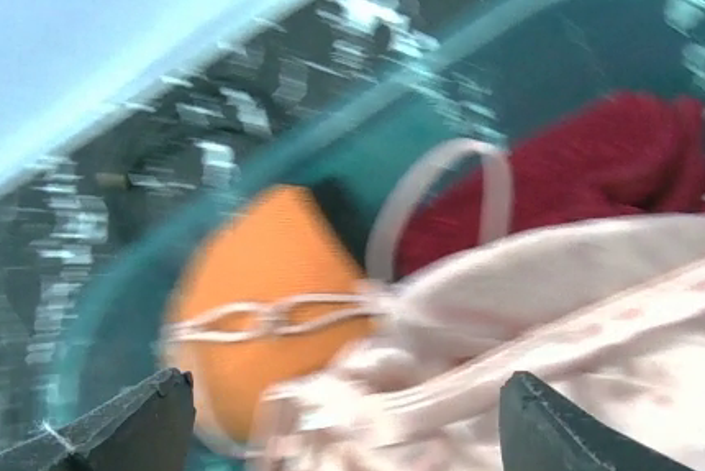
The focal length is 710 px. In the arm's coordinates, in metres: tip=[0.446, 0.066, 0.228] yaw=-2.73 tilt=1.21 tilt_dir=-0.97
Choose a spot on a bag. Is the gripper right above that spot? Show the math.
Bag: pixel (679, 315)
Going straight down, the gripper lands at: (553, 456)
Gap right in the picture ~ 0.064 m
Gap up in the picture ~ 0.035 m
Picture right, in the arm's axes = (cos(yaw), sin(yaw)) = (cos(-2.73), sin(-2.73)) = (-0.916, -0.400)
Picture up, in the arm's axes = (-sin(yaw), cos(yaw)) = (0.400, -0.916)
Move = gap right * picture right + gap up * picture up = 0.064 * (-0.916, -0.400) + 0.035 * (0.400, -0.916) = (-0.045, -0.058) m
Goal = tip + move = (0.446, 0.066) + (-0.045, -0.058) = (0.401, 0.008) m
Length of the move = sqrt((-0.045)**2 + (-0.058)**2) = 0.073 m
Lined up (within 0.02 m)? 0.073 >= 0.02, so no
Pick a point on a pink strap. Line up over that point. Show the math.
Pink strap: pixel (451, 151)
Going straight down, the gripper lands at: (553, 456)
Gap right in the picture ~ -0.026 m
Gap up in the picture ~ 0.139 m
Picture right, in the arm's axes = (cos(yaw), sin(yaw)) = (cos(-2.73), sin(-2.73)) = (-0.916, -0.400)
Picture up, in the arm's axes = (-sin(yaw), cos(yaw)) = (0.400, -0.916)
Move = gap right * picture right + gap up * picture up = -0.026 * (-0.916, -0.400) + 0.139 * (0.400, -0.916) = (0.079, -0.117) m
Goal = tip + move = (0.446, 0.066) + (0.079, -0.117) = (0.525, -0.051) m
Length of the move = sqrt(0.079**2 + (-0.117)**2) = 0.141 m
Lined up before the move (within 0.02 m)? 0.141 >= 0.02, so no
